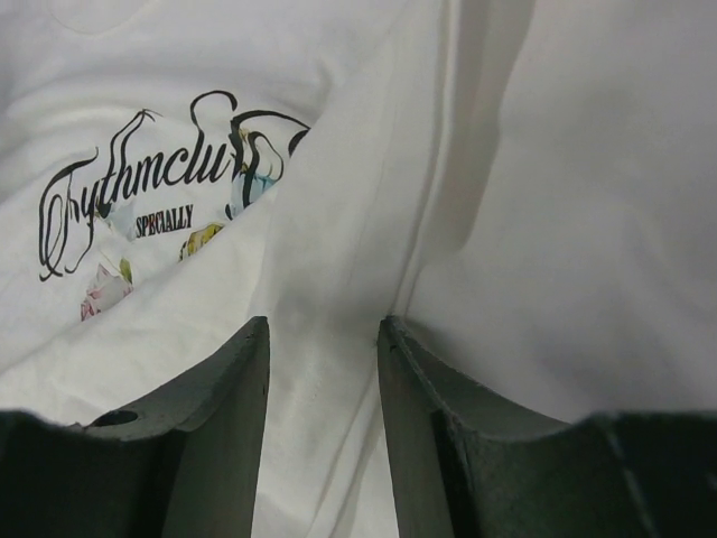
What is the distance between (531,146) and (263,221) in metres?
0.096

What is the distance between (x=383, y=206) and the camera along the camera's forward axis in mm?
157

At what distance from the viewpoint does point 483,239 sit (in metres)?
0.153

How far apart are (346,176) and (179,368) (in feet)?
0.372

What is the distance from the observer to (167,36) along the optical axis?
232 mm

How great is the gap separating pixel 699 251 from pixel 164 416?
0.130 metres

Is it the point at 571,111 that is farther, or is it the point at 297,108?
the point at 297,108

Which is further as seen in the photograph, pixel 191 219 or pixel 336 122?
pixel 191 219

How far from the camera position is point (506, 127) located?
15.1cm

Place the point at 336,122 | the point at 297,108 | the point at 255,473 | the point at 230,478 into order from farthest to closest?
the point at 297,108 → the point at 336,122 → the point at 255,473 → the point at 230,478

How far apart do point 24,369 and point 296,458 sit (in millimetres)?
194

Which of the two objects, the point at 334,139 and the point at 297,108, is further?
the point at 297,108

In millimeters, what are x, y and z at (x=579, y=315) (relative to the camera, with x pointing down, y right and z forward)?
(13, 62, 139)

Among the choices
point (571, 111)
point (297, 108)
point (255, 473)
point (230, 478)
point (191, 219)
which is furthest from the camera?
point (191, 219)

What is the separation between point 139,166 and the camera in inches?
9.13

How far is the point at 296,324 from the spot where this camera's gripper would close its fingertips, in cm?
2.4

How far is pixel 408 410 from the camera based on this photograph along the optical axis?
0.307 feet

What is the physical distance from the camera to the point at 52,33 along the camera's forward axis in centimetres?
28.7

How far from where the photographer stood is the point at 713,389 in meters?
0.124

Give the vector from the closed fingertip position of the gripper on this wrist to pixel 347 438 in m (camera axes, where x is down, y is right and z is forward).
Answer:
(0.041, 0.007, 0.016)

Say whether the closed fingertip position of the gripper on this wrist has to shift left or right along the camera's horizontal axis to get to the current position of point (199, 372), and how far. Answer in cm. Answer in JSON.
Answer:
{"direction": "left", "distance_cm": 2.1}

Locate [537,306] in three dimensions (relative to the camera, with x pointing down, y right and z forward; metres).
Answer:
(0.011, 0.052, 0.144)

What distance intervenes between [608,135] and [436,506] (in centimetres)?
11.4

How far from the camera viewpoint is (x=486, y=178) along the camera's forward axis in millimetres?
153

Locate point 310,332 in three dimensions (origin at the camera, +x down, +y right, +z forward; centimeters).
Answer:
(2.2, -1.7, 16.8)

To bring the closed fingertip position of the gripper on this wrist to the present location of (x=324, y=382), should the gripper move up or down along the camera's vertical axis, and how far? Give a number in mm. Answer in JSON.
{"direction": "down", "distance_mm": 22}
